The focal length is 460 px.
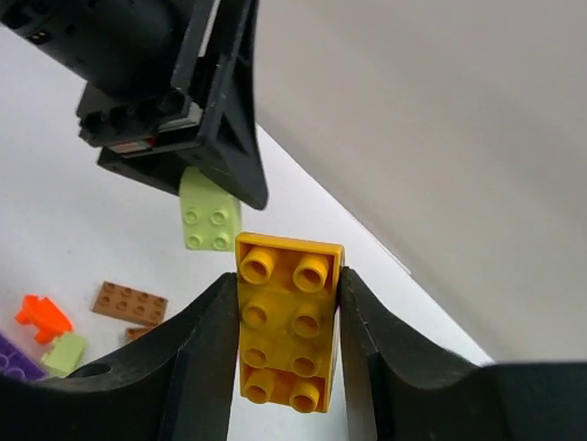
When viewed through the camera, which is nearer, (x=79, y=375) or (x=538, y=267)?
(x=79, y=375)

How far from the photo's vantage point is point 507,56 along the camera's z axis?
0.582 meters

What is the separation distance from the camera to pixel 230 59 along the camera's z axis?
22.6 centimetres

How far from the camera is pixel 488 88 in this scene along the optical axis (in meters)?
0.607

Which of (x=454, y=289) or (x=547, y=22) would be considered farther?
(x=454, y=289)

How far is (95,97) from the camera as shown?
0.773 ft

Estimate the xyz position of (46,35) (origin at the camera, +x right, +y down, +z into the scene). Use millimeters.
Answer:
(-101, -76, 189)

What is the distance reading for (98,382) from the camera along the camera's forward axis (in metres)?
0.064

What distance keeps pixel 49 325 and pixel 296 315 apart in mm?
327

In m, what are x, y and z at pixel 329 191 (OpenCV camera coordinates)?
(0.064, -0.052, 0.817)

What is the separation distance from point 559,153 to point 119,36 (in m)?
0.561

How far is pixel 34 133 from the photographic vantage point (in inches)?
21.67

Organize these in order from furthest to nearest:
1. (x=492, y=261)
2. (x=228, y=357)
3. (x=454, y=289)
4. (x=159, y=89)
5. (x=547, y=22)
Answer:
(x=454, y=289)
(x=492, y=261)
(x=547, y=22)
(x=159, y=89)
(x=228, y=357)

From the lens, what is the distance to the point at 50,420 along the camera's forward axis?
44 mm

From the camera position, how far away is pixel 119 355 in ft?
0.271

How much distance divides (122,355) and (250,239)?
61mm

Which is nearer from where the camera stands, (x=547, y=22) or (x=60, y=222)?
(x=60, y=222)

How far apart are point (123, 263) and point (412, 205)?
446 mm

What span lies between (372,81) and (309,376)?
0.637 m

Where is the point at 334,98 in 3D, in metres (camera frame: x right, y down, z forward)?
(0.068, -0.202, 0.762)

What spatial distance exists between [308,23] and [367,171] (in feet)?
0.864

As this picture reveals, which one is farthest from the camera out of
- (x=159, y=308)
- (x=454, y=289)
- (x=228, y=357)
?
(x=454, y=289)

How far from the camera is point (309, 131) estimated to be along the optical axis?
2.656 ft
